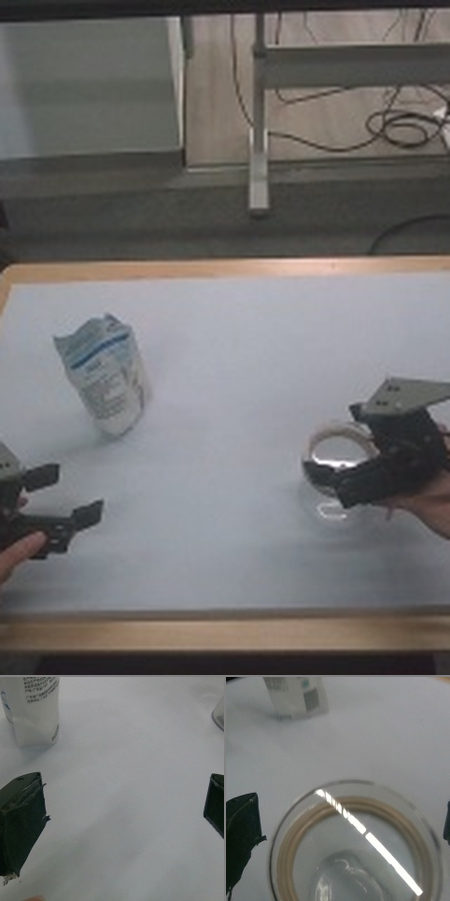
Looking through the camera, the pouch at (296, 692) is about 292mm away.
The photo places the spot at (408, 754) at a depth of 271mm.
In this image, the depth of the spot at (358, 817) is roughly 218mm.
From the spot at (408, 754) to the pouch at (296, 692) it is 182mm.
From the lens, the spot at (417, 691) is about 363mm away.
From the viewpoint of this photo, the spot at (241, 698) is 378mm away.
Measured from the camera, the closer of the spot at (276, 765) and the spot at (260, 861) is the spot at (260, 861).
The straight-line distance between the spot at (424, 838) and the spot at (260, 861) is 162mm.
